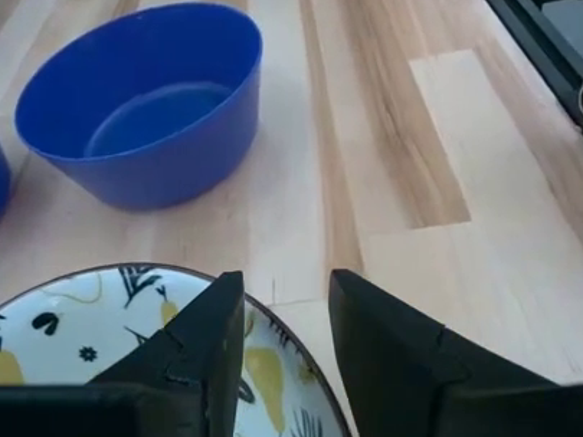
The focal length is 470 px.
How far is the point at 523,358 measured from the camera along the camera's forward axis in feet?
0.51

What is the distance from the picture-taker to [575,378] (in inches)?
5.89

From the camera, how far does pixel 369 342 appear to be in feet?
0.28

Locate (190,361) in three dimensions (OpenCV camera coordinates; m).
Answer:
(-0.014, 0.020, 0.063)

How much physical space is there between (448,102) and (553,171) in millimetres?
61

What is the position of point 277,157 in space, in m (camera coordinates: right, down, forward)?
(-0.008, -0.030, 0.232)

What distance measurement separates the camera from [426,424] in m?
0.07

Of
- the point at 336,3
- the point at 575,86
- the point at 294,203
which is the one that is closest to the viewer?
the point at 294,203

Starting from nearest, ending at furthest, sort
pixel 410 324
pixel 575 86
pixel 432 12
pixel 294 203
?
pixel 410 324 < pixel 294 203 < pixel 575 86 < pixel 432 12

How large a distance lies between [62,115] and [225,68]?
93 millimetres

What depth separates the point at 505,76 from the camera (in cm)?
24.4

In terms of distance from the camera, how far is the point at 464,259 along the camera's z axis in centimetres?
18.1

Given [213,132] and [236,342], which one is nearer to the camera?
[236,342]

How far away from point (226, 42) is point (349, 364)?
0.21m

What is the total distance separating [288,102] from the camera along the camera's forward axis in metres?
0.26

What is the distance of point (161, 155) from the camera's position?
7.19 inches

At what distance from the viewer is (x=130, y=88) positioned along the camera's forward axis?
27.2 cm

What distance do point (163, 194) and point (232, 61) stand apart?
9.3cm

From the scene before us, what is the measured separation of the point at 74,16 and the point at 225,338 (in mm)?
410

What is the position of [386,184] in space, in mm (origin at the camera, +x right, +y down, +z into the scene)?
(41, -15, 211)

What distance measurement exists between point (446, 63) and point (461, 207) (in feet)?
0.33

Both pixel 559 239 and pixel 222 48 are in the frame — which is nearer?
pixel 559 239

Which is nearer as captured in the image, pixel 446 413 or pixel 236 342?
pixel 446 413
